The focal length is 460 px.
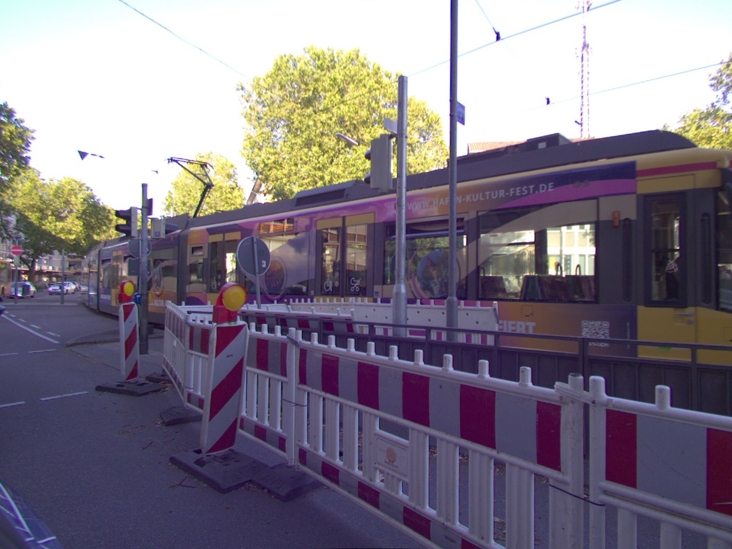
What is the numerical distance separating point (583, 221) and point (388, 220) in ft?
10.1

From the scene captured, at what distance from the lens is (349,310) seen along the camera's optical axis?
6980 millimetres

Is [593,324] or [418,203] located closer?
[593,324]

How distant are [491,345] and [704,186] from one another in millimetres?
3066

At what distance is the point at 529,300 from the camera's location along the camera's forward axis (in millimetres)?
6022

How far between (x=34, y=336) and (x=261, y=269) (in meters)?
9.12

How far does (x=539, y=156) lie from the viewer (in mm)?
6127

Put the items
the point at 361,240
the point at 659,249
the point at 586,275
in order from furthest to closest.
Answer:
the point at 361,240 > the point at 586,275 > the point at 659,249

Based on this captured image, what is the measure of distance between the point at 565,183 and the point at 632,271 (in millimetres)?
1618

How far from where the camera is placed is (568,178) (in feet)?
18.6

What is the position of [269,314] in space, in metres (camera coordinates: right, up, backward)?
(-1.72, -0.69, -8.12)

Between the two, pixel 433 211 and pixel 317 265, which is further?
pixel 317 265

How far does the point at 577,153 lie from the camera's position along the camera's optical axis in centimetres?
584

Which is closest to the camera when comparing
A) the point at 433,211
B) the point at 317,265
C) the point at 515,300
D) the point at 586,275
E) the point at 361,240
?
the point at 586,275

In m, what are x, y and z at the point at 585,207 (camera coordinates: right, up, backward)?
(2.71, 0.81, -5.60)

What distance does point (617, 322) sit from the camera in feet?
17.5

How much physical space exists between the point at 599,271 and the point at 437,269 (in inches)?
90.1

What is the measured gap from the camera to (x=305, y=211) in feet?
30.2

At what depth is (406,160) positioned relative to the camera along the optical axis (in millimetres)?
4880

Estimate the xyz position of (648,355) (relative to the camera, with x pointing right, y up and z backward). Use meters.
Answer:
(3.19, -0.89, -5.13)

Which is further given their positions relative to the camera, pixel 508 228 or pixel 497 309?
pixel 508 228

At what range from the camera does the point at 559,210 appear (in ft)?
18.9

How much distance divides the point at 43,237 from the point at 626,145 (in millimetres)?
72113
